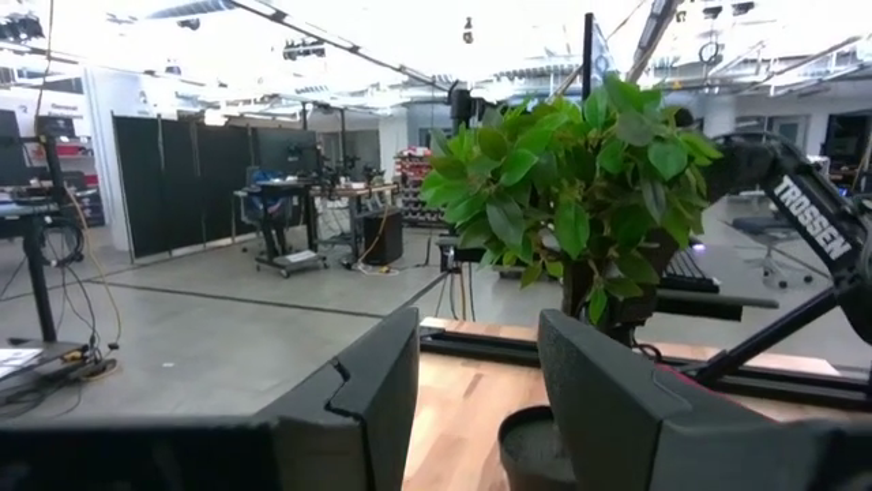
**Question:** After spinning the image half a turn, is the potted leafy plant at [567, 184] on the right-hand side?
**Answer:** no

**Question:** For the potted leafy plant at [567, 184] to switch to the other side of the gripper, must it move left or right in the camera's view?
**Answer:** left

